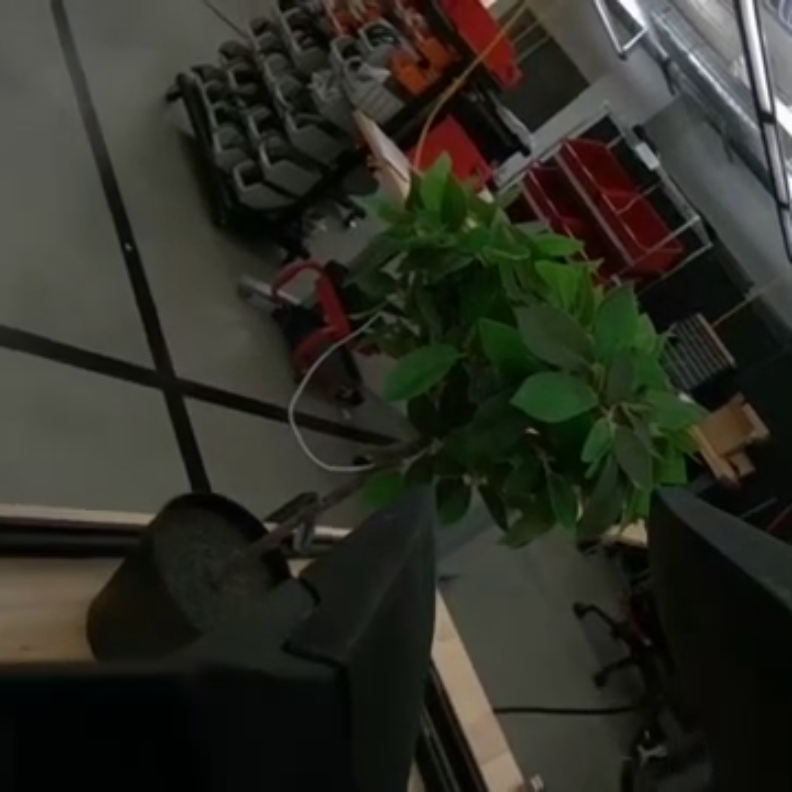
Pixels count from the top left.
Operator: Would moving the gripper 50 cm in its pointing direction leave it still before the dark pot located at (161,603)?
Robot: No
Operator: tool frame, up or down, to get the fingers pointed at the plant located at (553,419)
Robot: Down
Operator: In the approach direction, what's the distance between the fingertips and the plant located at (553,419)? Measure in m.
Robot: 0.216 m
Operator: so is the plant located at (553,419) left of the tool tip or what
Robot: No
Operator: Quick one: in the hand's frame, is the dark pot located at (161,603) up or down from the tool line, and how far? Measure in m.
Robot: 0.216 m down
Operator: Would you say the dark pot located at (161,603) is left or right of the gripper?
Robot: Left
